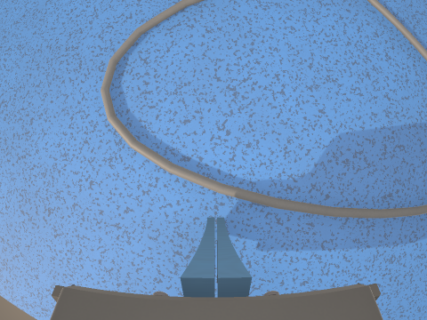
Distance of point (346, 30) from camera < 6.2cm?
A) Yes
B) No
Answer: B
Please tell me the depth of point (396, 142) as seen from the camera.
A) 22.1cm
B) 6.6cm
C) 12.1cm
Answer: C
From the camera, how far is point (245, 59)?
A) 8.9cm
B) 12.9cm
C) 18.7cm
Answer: B
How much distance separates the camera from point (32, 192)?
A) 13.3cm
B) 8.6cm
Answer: A
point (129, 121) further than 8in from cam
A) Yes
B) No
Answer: B
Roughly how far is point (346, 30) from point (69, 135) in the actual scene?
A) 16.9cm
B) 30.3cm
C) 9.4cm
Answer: A
